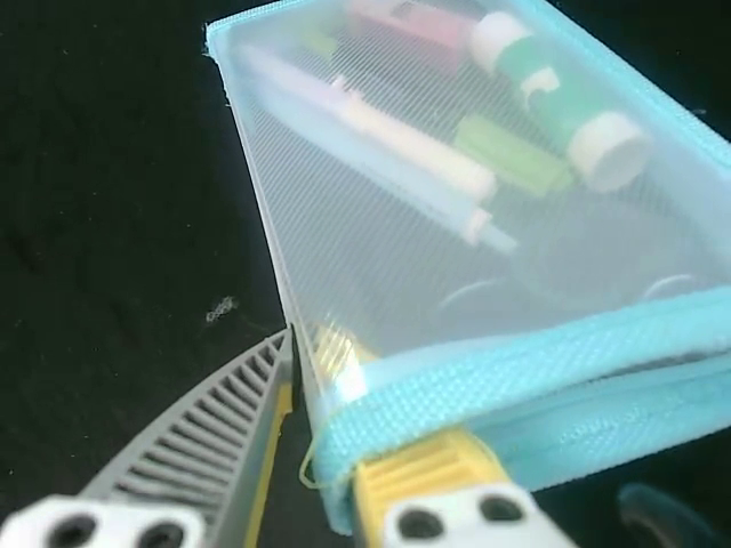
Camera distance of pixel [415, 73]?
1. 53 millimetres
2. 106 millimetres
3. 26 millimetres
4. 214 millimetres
4
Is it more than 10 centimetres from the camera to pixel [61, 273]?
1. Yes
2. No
1
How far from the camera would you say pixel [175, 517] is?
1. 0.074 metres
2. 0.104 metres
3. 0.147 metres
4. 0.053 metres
1
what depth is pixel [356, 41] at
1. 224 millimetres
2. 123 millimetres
1
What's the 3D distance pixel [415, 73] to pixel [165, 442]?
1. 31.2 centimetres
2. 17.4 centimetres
2
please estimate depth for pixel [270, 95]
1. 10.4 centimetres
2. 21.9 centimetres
2
